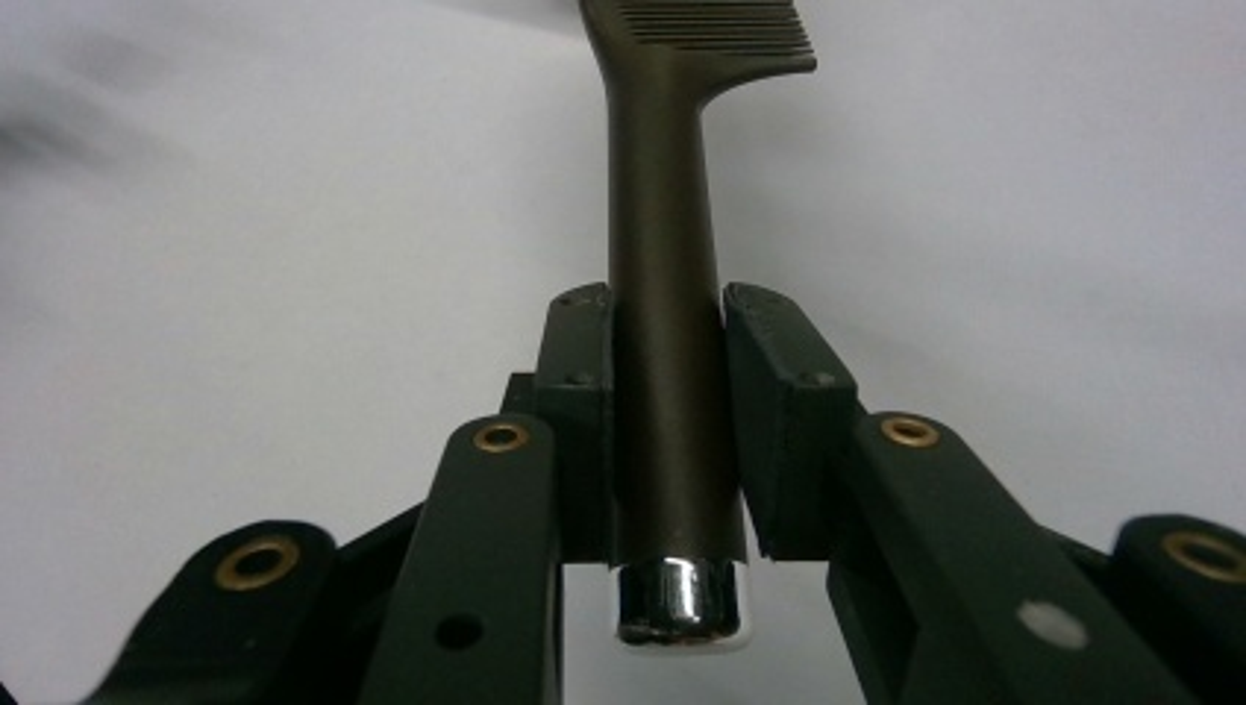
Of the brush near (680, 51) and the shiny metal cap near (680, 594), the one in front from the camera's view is the shiny metal cap.
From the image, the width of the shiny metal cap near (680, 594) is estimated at 1 cm.
